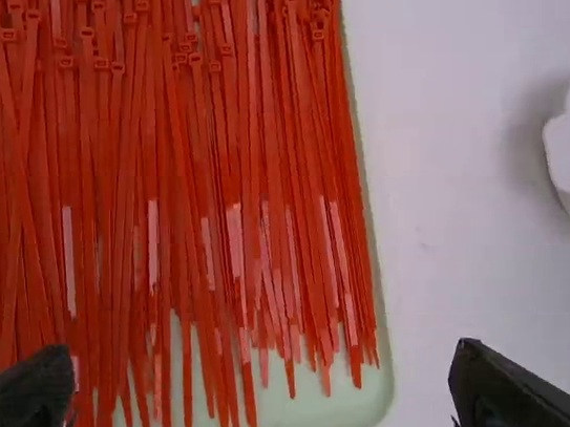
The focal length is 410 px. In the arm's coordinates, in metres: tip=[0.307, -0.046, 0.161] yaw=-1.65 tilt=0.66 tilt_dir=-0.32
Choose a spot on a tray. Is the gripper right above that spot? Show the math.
Tray: at (336, 421)
Going straight down, the gripper lands at: (210, 314)
Offset right in the image ≈ 0.091 m
Offset up in the image ≈ -0.076 m
Image right, in the arm's axes = (cos(yaw), sin(yaw)) = (cos(-1.65), sin(-1.65)) = (-0.079, -0.997)
Image up, in the arm's axes = (-sin(yaw), cos(yaw)) = (0.997, -0.079)
Move = offset right × image right + offset up × image up = 0.091 × (-0.079, -0.997) + (-0.076) × (0.997, -0.079) = (-0.083, -0.085) m
New position = tip + move = (0.307, -0.046) + (-0.083, -0.085) = (0.224, -0.131) m
Length of the move = √((-0.083)² + (-0.085)²) = 0.119 m
Lined up (within 0.02 m)? 0.119 ≥ 0.02, so no
